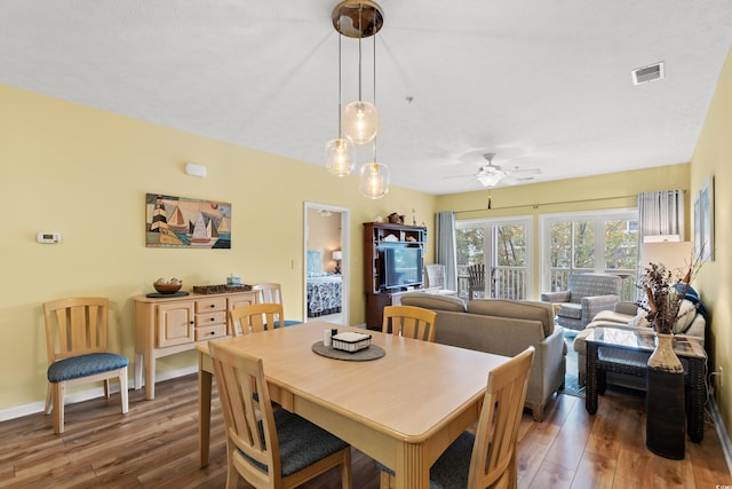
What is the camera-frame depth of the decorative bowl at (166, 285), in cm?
337.9
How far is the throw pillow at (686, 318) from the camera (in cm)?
303.9
